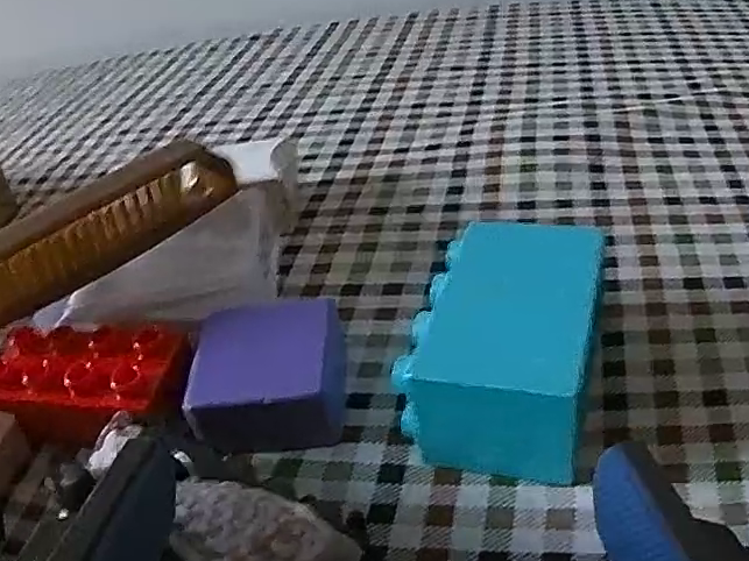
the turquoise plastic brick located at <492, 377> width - 4.0 cm
